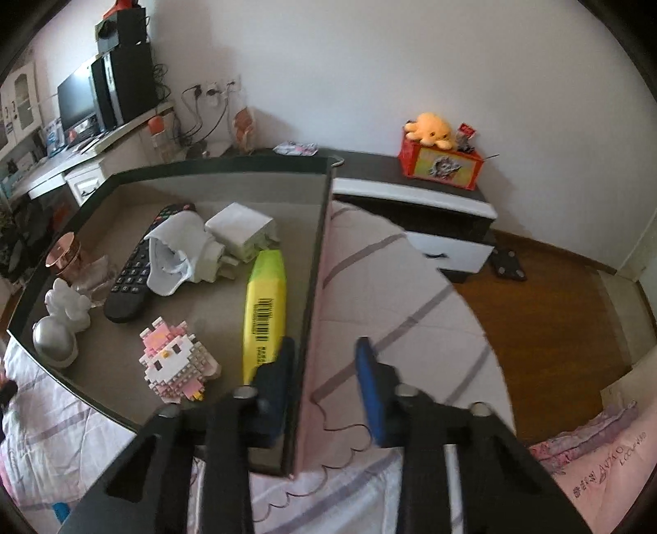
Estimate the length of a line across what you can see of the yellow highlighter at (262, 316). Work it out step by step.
Physical size ≈ 2.7 cm
Endpoints: (243, 316), (286, 317)
Size in pixels = √((286 − 243)² + (317 − 316)²) = 43 px
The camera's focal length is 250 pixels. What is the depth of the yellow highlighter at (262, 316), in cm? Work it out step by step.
Depth = focal length × physical size ÷ size in pixels = 250 × 2.7 ÷ 43 = 15.7 cm
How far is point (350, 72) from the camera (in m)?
0.764
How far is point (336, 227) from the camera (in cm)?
22.6
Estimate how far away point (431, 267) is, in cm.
20.3
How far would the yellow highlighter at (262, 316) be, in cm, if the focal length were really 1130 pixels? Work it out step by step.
Depth = focal length × physical size ÷ size in pixels = 1130 × 2.7 ÷ 43 = 71.0 cm
